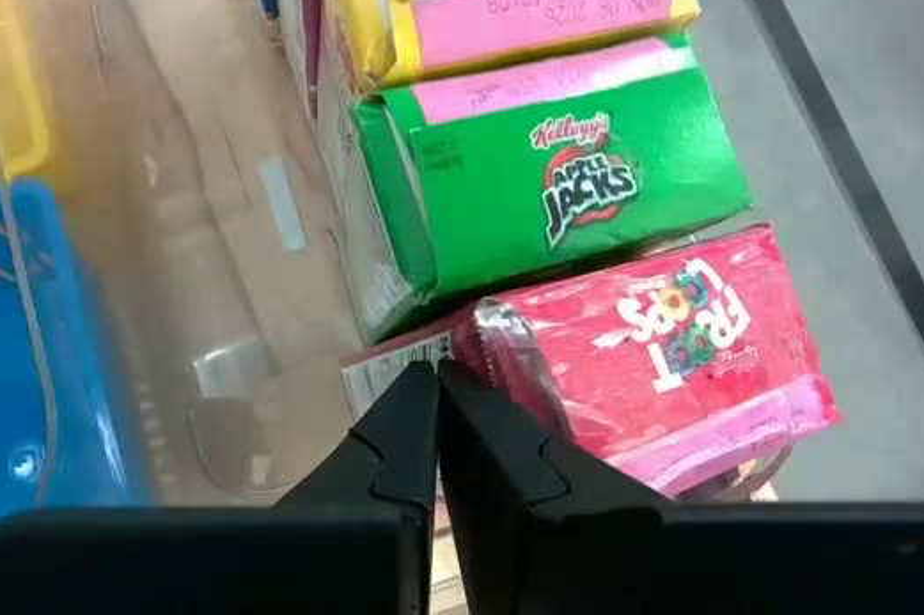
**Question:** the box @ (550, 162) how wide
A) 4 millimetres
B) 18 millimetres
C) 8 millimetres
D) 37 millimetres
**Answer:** D

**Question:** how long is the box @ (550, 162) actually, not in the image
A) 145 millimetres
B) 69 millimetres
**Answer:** B

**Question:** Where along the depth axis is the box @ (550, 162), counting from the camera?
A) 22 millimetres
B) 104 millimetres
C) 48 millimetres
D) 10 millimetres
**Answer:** B

